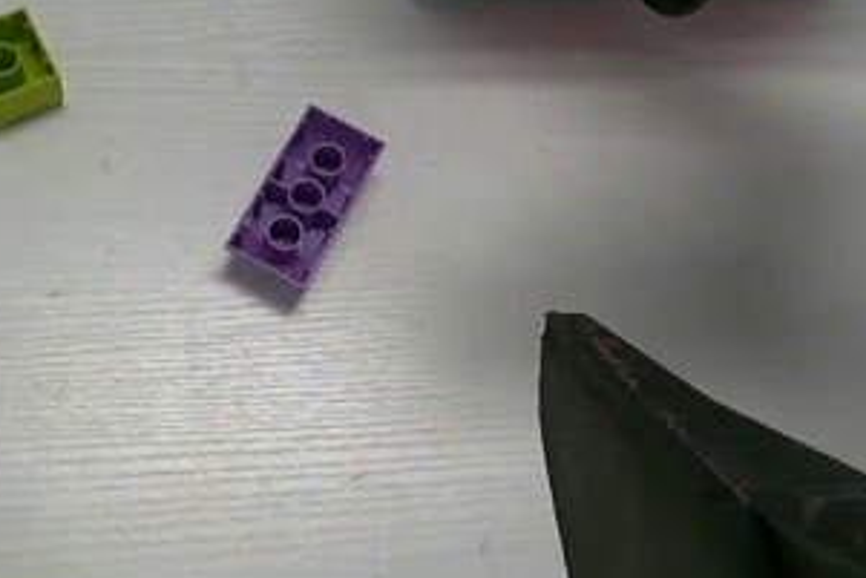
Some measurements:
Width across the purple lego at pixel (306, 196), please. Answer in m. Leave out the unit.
0.032
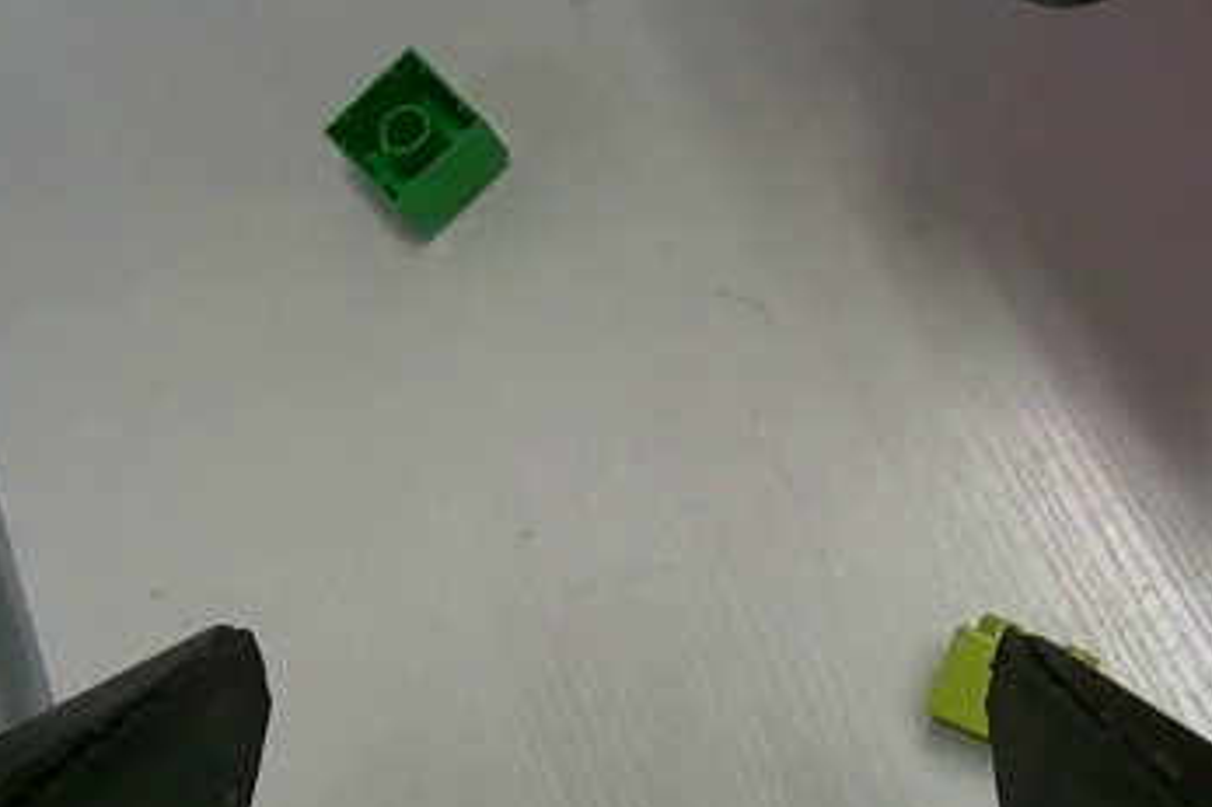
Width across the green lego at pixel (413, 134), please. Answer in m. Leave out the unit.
0.038
